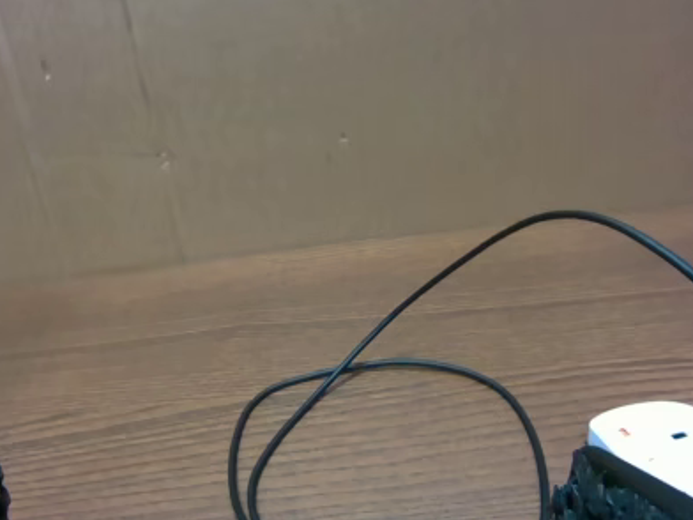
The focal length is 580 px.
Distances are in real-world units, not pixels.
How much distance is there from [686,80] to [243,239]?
0.469m

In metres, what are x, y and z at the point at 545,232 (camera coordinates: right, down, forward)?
(0.199, -0.028, 0.600)

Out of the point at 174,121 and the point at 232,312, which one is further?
the point at 174,121

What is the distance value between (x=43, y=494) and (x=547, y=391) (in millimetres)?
330

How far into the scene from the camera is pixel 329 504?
319mm

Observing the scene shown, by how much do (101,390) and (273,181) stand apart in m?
0.281

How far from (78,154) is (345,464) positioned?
0.447 meters

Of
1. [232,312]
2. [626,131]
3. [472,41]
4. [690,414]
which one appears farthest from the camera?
[626,131]

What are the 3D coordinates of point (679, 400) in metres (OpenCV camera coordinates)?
(0.203, 0.086, 0.370)

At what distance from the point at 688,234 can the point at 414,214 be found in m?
0.254

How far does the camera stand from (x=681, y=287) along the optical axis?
482 millimetres

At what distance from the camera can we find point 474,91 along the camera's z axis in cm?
58.0

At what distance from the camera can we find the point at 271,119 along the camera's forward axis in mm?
585

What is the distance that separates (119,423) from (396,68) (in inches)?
16.09

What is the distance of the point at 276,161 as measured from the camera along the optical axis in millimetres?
603

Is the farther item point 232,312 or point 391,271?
point 391,271

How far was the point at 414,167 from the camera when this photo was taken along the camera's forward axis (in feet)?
2.000

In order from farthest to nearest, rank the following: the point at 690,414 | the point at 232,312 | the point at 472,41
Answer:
the point at 472,41
the point at 232,312
the point at 690,414

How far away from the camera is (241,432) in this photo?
378 millimetres

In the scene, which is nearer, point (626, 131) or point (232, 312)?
point (232, 312)

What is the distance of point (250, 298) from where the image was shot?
1.791 feet

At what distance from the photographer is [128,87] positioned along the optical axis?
22.31 inches

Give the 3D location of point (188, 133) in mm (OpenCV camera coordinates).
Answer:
(-166, -132, 588)
